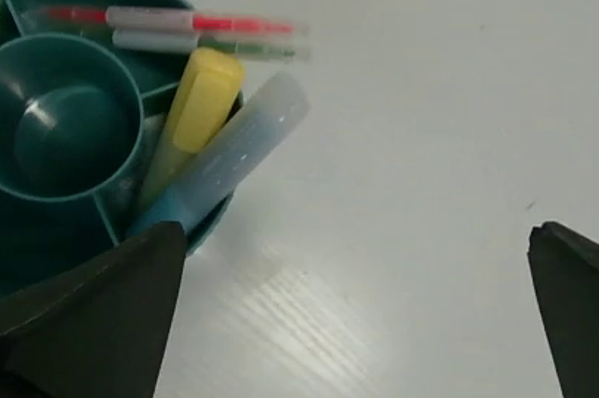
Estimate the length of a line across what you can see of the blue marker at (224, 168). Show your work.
Real span ≈ 2.1 cm
Endpoints: (204, 149), (239, 183)
Span in the image = sqrt((239 - 204)^2 + (183 - 149)^2) = 49 px
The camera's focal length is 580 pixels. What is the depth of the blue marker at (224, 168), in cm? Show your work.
Depth = focal length * real span / span in the image = 580 * 2.1 / 49 = 24.9 cm
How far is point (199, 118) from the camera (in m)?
0.25
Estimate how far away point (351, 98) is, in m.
0.38
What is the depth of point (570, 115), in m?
0.45
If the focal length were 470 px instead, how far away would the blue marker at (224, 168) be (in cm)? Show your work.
Depth = focal length * real span / span in the image = 470 * 2.1 / 49 = 20.1 cm
